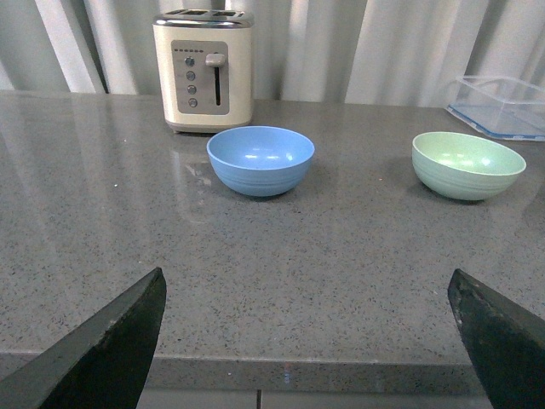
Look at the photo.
Only counting the approach direction, the blue bowl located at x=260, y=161 is forward of the fingertip plane by 37.5 centimeters.
The side-to-side move that centers the gripper on the blue bowl is 2.6 centimeters left.
